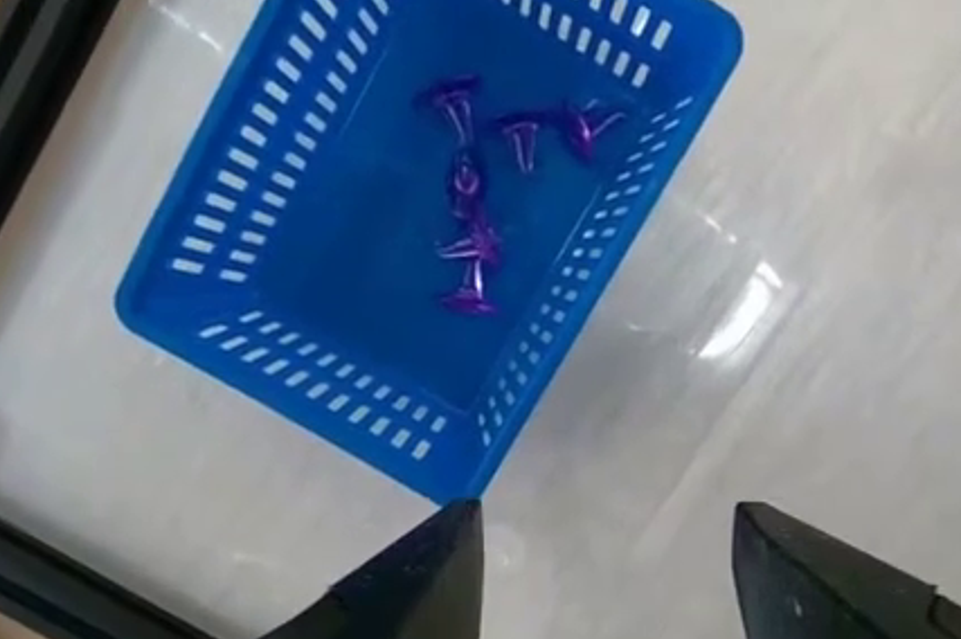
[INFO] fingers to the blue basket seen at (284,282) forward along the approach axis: 146 mm.
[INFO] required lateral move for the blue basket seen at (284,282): Left.
